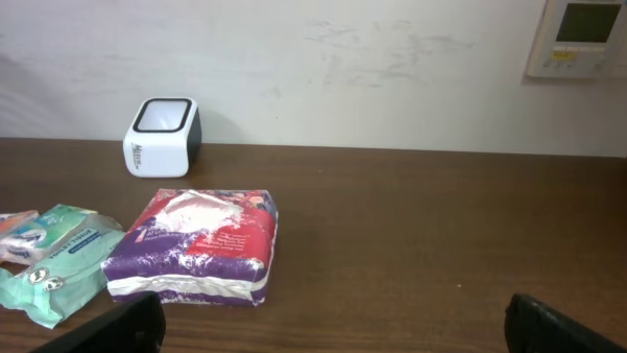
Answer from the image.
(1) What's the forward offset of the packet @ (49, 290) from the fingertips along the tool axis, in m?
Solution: About 0.13 metres
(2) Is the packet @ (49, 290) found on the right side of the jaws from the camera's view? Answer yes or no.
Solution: No
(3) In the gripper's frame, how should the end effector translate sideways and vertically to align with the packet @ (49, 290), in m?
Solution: Left 0.22 metres and down 0.11 metres
